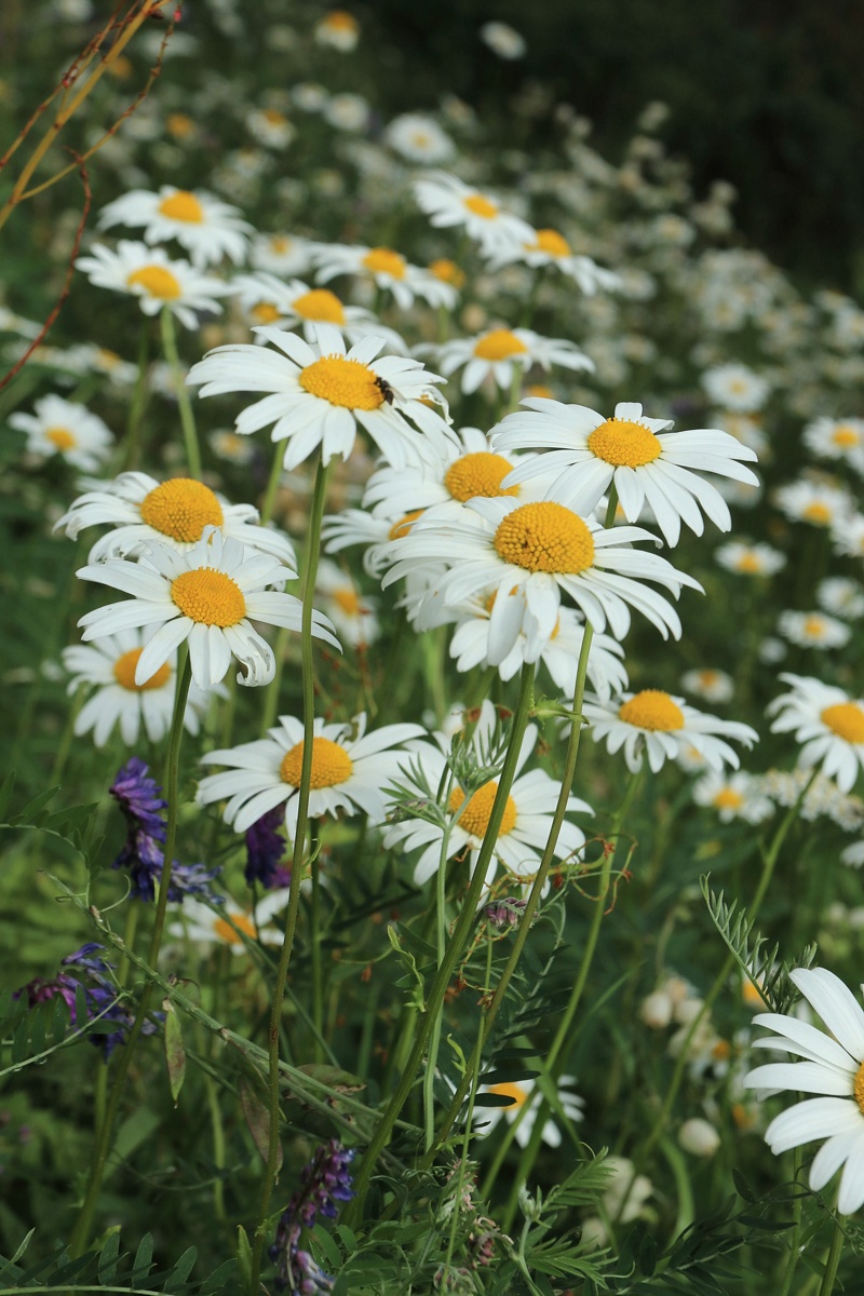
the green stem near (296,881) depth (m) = 0.305
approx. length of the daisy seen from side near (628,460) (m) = 0.046
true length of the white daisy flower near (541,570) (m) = 0.051
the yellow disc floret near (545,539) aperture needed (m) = 0.016
